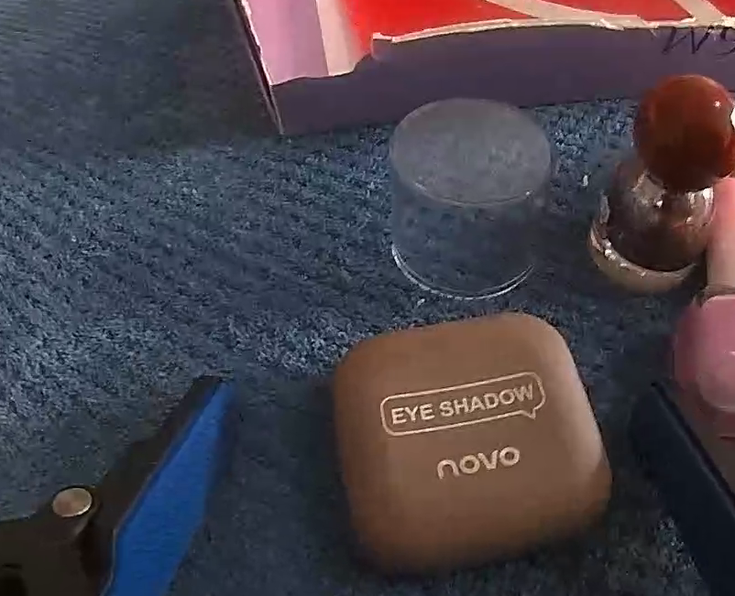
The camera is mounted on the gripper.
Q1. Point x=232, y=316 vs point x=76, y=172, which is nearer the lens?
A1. Point x=232, y=316.

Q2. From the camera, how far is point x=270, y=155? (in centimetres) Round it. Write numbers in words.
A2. Seventeen centimetres.

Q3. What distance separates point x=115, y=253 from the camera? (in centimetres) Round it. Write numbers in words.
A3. Fifteen centimetres.

